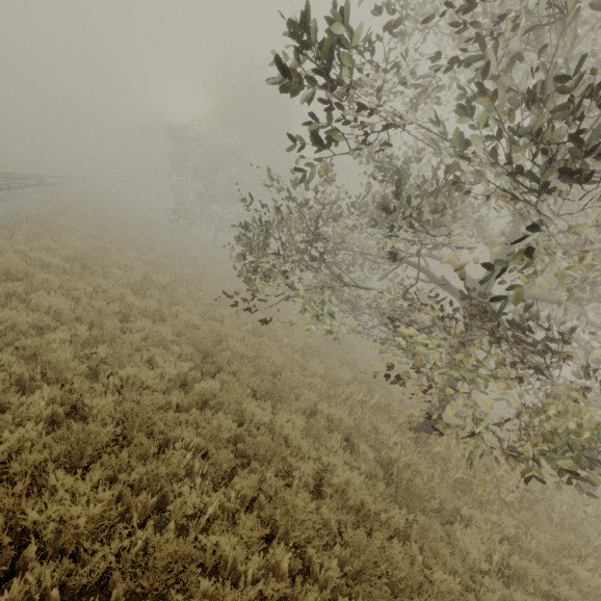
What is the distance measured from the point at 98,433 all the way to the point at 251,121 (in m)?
30.9

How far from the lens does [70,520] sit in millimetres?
3323

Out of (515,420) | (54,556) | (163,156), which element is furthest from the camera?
(163,156)

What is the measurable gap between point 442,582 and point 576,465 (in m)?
2.52

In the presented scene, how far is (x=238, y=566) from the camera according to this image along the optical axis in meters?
3.65

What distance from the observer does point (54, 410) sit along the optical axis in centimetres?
485

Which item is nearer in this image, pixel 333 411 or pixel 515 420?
pixel 333 411

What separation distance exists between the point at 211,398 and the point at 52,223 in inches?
565

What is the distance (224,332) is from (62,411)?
611 cm

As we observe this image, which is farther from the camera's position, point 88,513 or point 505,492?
point 505,492

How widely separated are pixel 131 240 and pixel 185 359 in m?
14.5

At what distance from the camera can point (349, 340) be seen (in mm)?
17819

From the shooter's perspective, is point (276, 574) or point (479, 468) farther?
point (479, 468)

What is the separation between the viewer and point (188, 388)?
720cm

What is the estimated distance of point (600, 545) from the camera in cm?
736

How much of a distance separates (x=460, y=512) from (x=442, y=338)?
3668mm

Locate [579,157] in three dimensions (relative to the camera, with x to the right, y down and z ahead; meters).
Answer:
(2.37, -1.21, 2.96)

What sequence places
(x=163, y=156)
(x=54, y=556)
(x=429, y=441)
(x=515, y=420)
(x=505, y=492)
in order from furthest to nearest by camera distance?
(x=163, y=156), (x=515, y=420), (x=429, y=441), (x=505, y=492), (x=54, y=556)

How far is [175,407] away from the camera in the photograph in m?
6.10

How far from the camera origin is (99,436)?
15.3 feet

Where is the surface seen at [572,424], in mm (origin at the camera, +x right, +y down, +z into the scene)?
(3048, 1404, 3785)

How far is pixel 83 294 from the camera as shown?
8.96 metres
